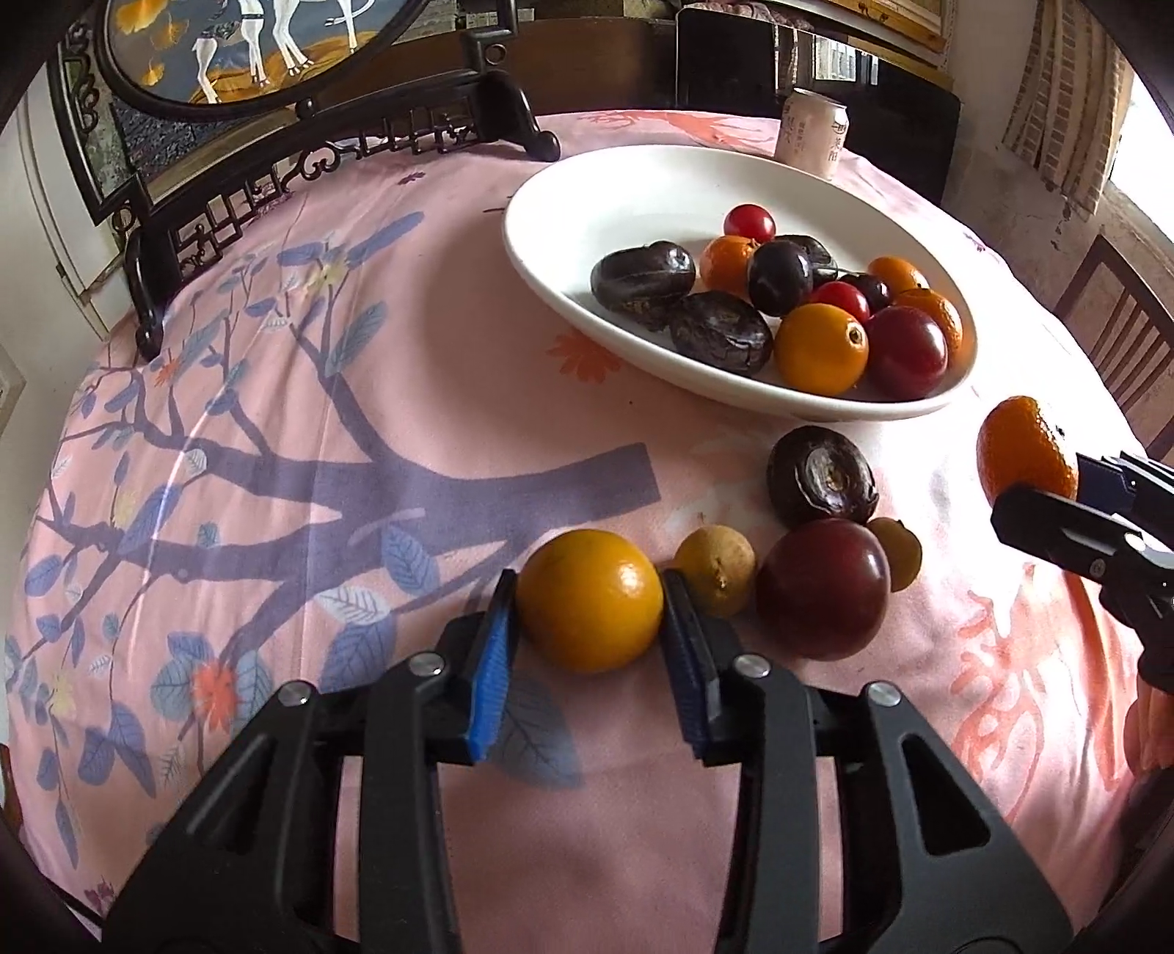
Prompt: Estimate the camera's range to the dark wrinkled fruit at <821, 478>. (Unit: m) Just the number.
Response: 0.132

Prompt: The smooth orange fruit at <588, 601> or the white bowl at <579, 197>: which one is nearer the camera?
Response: smooth orange fruit

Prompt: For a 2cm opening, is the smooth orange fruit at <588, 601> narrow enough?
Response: no

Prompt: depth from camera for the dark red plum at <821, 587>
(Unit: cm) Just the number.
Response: 9.9

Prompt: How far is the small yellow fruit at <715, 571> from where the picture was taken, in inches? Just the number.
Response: 4.4

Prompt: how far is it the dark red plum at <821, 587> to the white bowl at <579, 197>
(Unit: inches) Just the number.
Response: 9.4

